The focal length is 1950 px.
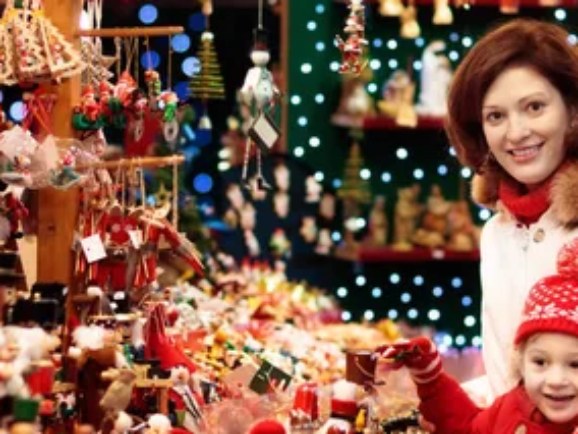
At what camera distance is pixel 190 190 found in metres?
7.83

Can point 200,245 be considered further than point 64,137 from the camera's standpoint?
Yes

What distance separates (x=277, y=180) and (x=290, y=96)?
436 mm

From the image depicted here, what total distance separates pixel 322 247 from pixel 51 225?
3855 mm

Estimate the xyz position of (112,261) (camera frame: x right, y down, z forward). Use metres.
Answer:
(-0.42, 0.11, 4.63)

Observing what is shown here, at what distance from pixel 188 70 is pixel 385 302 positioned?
318cm

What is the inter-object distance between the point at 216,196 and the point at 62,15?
3.63 metres

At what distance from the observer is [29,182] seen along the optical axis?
435 cm

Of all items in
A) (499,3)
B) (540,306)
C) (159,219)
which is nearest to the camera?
(540,306)

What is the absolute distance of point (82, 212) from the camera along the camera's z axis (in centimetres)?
459

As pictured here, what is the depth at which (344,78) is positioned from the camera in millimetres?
8465

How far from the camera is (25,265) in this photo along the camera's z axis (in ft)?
15.0

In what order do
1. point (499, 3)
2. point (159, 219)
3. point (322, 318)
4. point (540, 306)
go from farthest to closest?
1. point (499, 3)
2. point (322, 318)
3. point (159, 219)
4. point (540, 306)

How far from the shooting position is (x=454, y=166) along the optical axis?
8645 mm

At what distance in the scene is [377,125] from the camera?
835cm

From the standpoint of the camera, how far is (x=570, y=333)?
389 cm

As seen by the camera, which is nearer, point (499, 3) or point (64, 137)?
point (64, 137)

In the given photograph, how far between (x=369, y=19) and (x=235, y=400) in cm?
428

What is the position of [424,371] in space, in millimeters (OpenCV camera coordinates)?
(300, 343, 4330)

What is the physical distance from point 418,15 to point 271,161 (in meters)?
0.93

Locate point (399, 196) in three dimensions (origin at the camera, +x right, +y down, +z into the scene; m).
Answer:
(0.48, -0.09, 8.46)

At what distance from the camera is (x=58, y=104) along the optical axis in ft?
15.0

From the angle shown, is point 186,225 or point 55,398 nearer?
point 55,398
